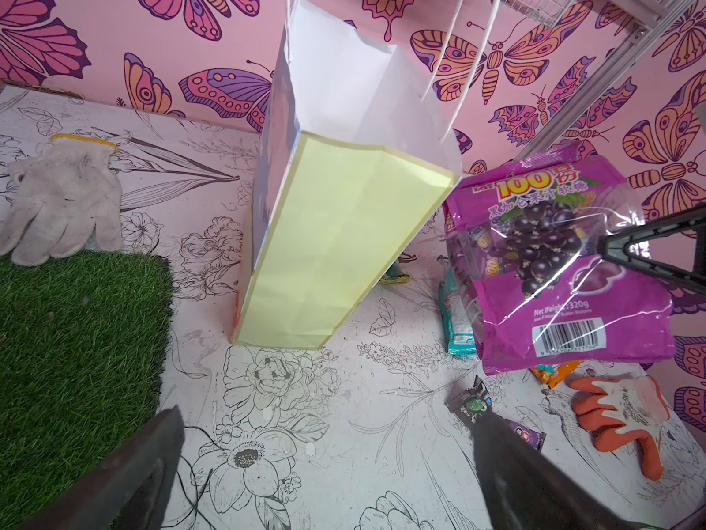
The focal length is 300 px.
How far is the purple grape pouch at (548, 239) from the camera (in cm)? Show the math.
Real size ≈ 17.0 cm
Edges: (524, 159), (584, 359)
Apparent size = √((584 - 524)² + (359 - 159)²) = 209 px
Distance = focal length · real size / apparent size = 300 · 17.0 / 209 = 24.4 cm
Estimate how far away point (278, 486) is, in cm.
28.9
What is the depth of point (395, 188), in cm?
18.9
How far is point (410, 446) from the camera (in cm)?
35.3
